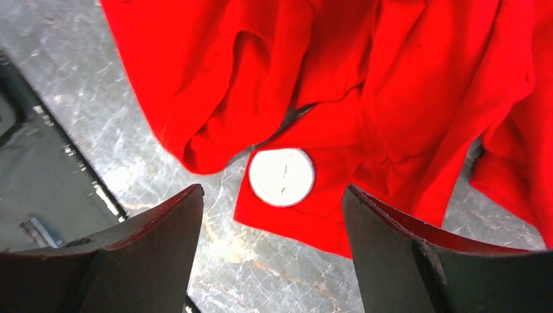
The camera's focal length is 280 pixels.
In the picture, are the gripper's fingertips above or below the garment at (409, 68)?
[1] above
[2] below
[2] below
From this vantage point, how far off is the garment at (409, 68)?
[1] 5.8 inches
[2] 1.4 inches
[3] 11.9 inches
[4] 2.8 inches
[1] 5.8 inches
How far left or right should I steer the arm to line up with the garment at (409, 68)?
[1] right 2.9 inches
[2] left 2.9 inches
[1] right 2.9 inches
